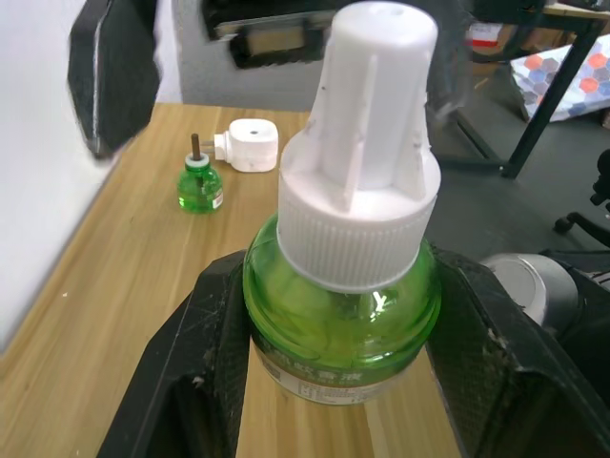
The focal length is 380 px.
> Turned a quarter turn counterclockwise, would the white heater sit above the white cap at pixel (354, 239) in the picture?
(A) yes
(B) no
(B) no
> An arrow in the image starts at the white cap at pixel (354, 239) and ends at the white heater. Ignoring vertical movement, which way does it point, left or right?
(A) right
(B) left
(B) left
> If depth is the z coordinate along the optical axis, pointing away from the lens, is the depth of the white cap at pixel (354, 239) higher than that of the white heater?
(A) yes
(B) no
(B) no
